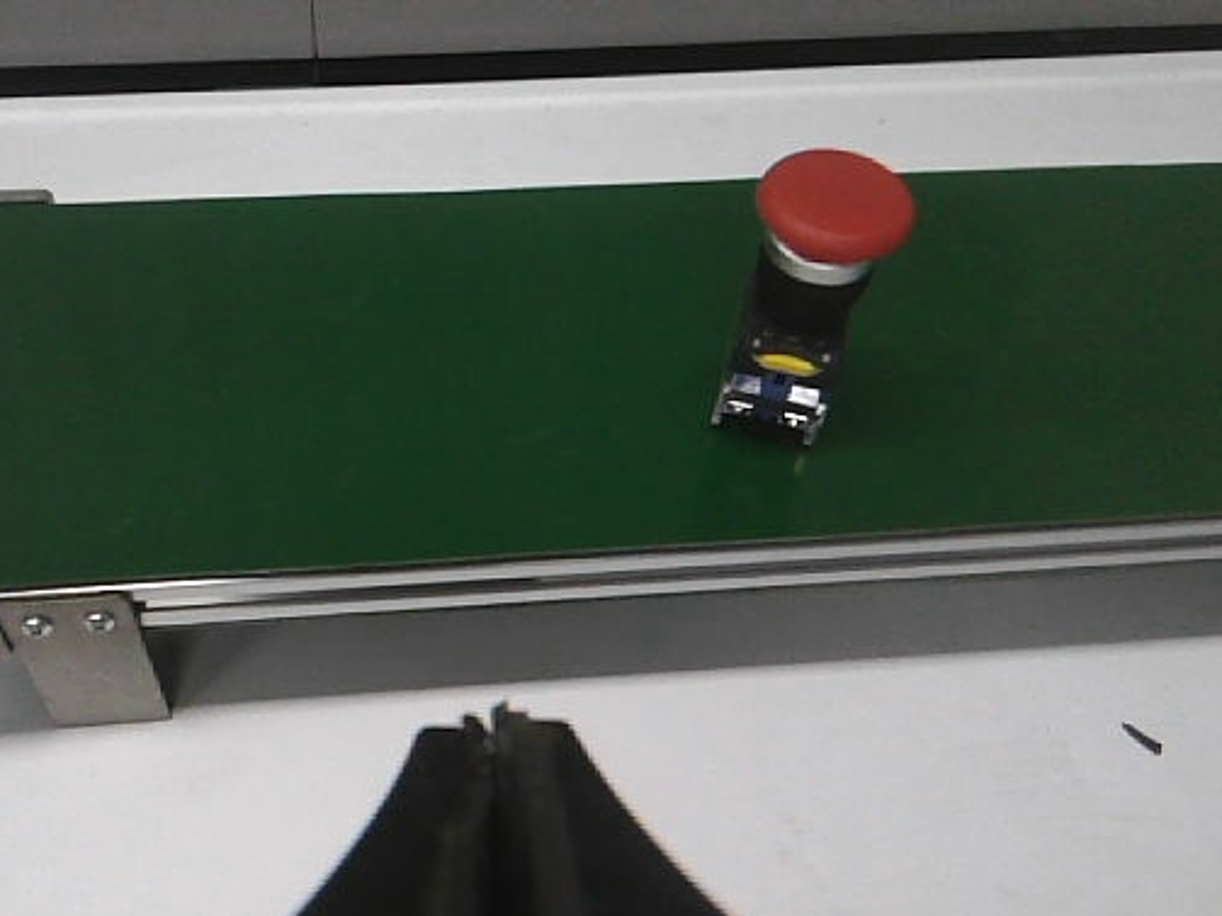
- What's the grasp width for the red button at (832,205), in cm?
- It measures about 3.6 centimeters.
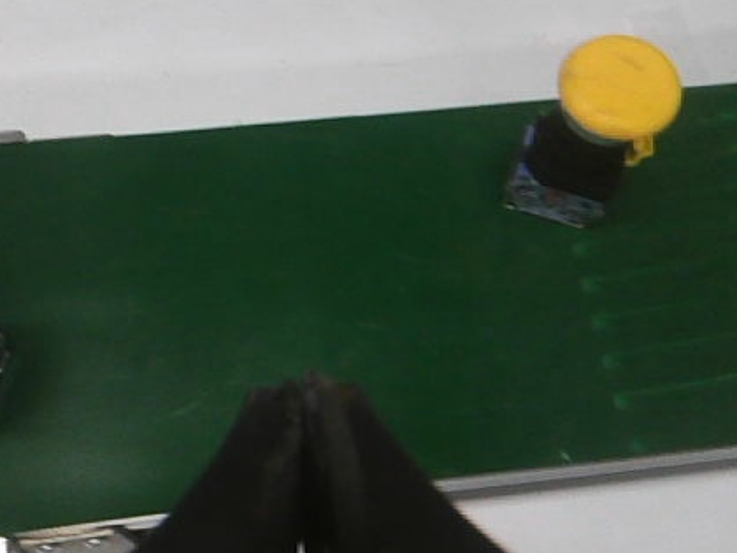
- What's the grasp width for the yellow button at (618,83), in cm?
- It measures about 3.8 centimeters.
